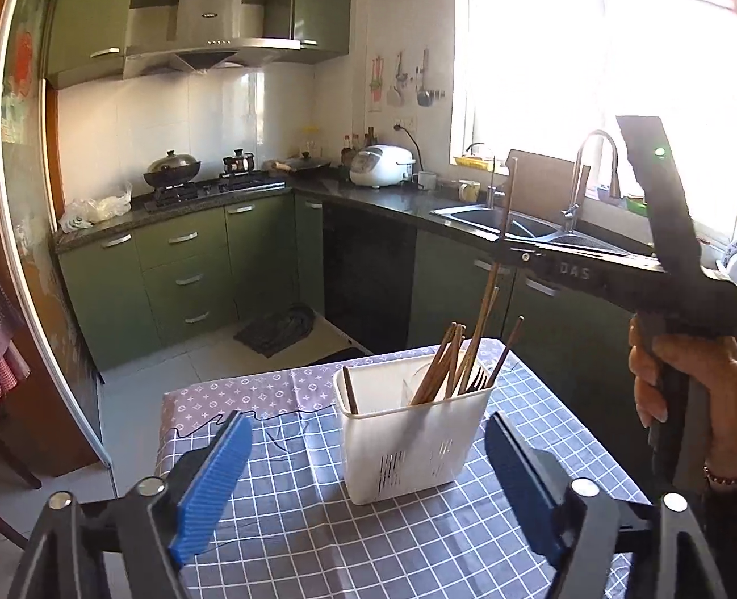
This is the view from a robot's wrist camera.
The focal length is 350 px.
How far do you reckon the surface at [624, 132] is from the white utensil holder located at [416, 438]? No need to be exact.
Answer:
The white utensil holder located at [416, 438] lies at a distance from the surface at [624, 132] of about 29 cm.
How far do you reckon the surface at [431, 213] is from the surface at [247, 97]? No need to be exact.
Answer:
The surface at [247, 97] lies at a distance from the surface at [431, 213] of about 157 cm.
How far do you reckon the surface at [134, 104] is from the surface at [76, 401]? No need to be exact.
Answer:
The surface at [76, 401] lies at a distance from the surface at [134, 104] of about 162 cm.
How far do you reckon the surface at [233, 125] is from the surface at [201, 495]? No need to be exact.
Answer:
The surface at [201, 495] lies at a distance from the surface at [233, 125] of about 232 cm.
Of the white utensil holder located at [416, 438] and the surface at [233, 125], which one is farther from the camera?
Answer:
Depth comparison of the surface at [233, 125] and the white utensil holder located at [416, 438]: the farther is the surface at [233, 125].
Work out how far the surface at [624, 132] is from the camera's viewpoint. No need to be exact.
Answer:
Measured from the camera, the surface at [624, 132] is 13 cm away.
